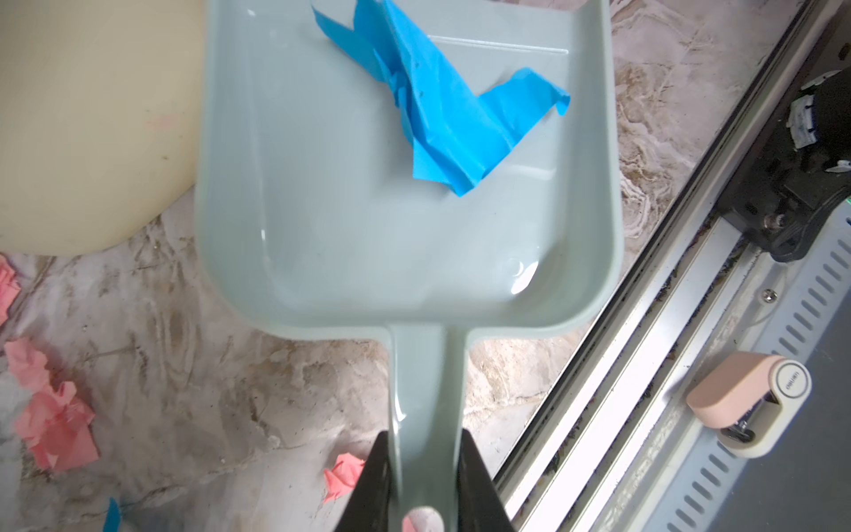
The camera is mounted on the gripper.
[INFO] end effector tip to the pink scrap at (72, 444) distance (centimeters): 25.2
[INFO] end effector tip to the dustpan at (341, 248) distance (centimeters): 6.7
